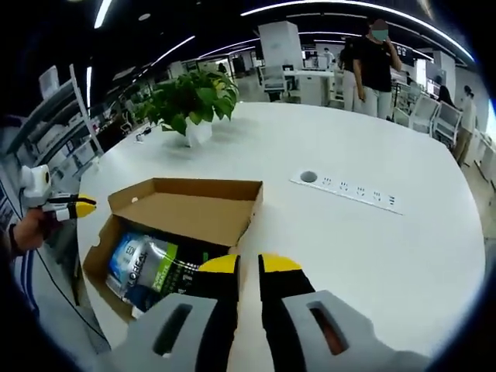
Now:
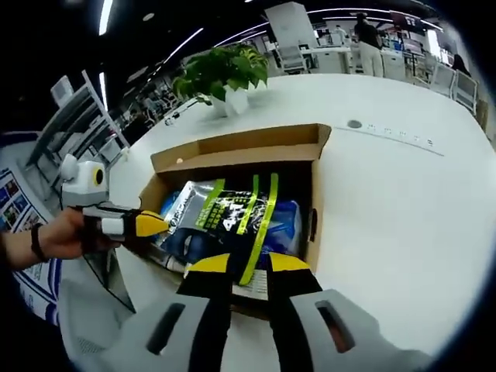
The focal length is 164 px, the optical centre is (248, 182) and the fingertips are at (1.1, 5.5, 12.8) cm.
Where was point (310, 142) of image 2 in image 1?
[250, 200]
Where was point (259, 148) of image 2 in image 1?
[204, 198]
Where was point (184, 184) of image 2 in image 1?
[136, 229]
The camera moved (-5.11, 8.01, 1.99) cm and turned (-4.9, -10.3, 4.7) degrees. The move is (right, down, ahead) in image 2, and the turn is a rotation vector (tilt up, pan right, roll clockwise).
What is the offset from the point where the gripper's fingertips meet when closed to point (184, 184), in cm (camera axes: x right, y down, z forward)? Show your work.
Match in image 1: (136, 229)
Lens distortion: too large to triangulate
Estimated depth ≈ 27.4 cm
Right of the camera ≈ -11.3 cm
Down from the camera ≈ 0.2 cm
Offset = (right, down, depth) - fingertips = (-11.3, 0.2, 27.4) - (1.1, 5.5, 12.8) = (-12.4, -5.3, 14.6) cm
Between the fingers? no
